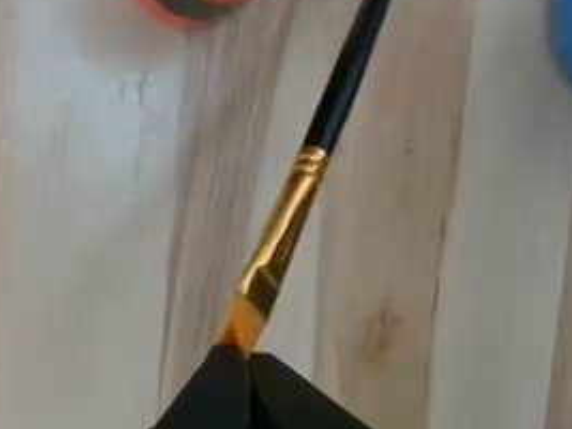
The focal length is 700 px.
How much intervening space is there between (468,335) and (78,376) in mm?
122

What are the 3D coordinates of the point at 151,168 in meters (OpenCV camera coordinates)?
(-0.036, -0.012, 0.182)

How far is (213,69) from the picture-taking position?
0.616 ft

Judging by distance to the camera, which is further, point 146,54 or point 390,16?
point 390,16

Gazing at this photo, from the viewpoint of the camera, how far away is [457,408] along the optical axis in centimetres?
22.6

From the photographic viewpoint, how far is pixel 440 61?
21.7cm

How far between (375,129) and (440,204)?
3.1 cm

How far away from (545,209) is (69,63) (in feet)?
0.506

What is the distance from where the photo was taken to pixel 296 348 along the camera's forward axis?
0.202 meters

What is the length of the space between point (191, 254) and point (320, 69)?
2.49 inches

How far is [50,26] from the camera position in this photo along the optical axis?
17.0cm

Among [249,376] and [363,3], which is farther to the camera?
[363,3]

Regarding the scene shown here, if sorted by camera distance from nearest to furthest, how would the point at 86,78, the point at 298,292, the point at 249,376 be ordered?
the point at 249,376 < the point at 86,78 < the point at 298,292

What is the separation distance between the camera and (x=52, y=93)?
171mm

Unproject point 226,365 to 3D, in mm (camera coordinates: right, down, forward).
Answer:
(-9, 22, 98)

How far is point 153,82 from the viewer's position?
0.594 ft

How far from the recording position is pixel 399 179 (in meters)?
0.213
